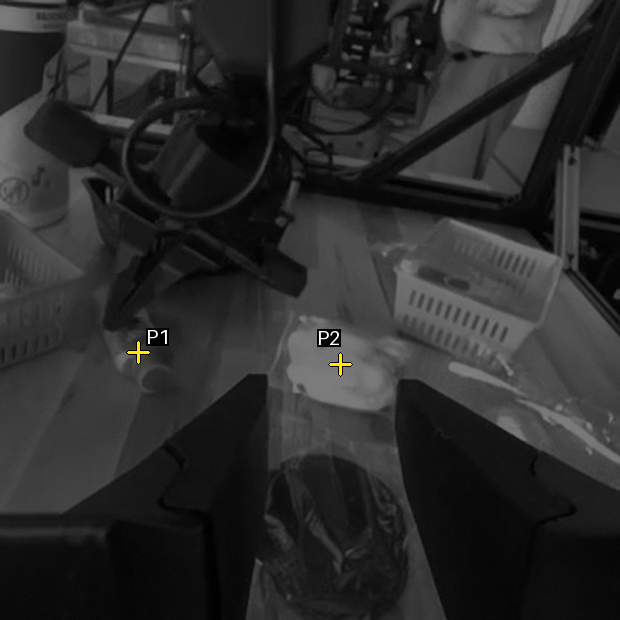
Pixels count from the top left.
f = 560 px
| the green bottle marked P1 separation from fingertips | 25.7 centimetres. |
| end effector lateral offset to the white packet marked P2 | 2.7 centimetres right. |
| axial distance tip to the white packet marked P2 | 24.0 centimetres. |
